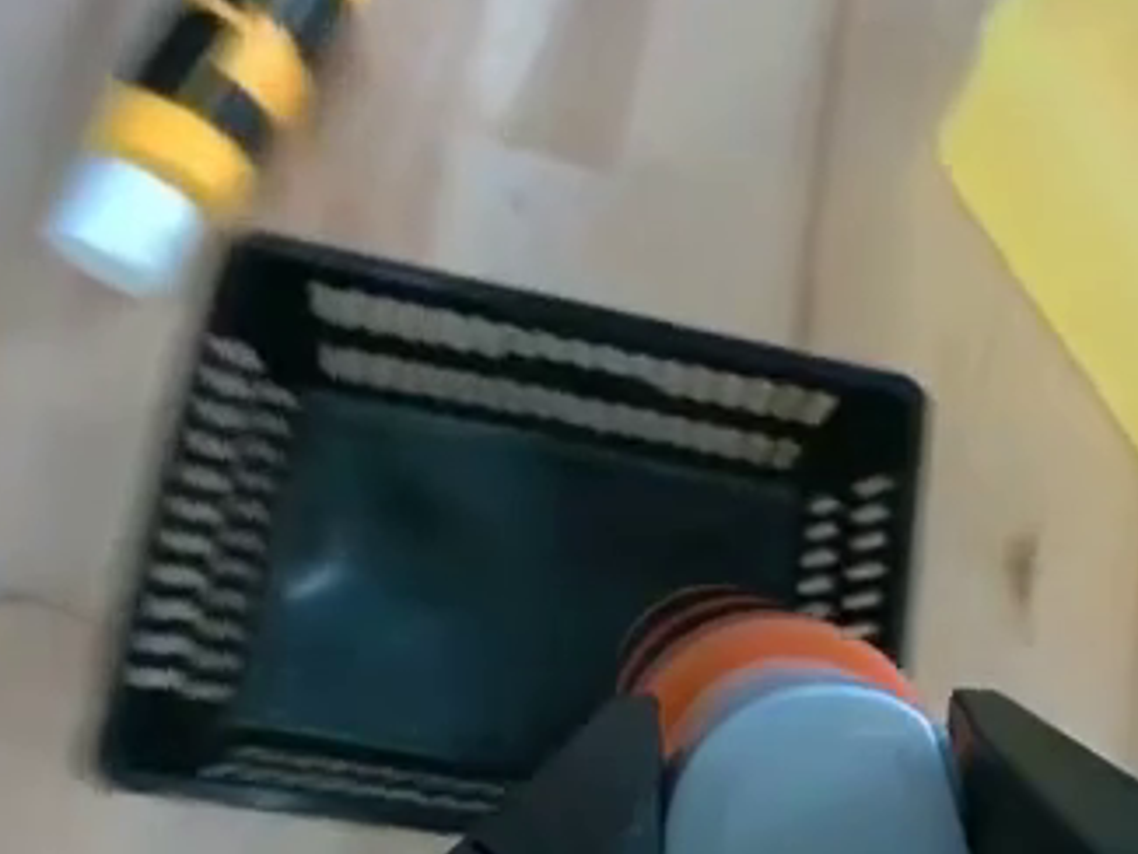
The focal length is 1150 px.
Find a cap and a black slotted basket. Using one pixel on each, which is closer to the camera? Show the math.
Cap: at (124, 232), depth ≈ 24.9 cm
Black slotted basket: at (474, 460), depth ≈ 28.2 cm
Comparison: 24.9 < 28.2
Closer: cap
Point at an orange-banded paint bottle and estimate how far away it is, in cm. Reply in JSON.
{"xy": [218, 85], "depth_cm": 25.5}
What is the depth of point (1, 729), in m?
0.249
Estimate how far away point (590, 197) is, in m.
0.306
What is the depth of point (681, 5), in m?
0.324
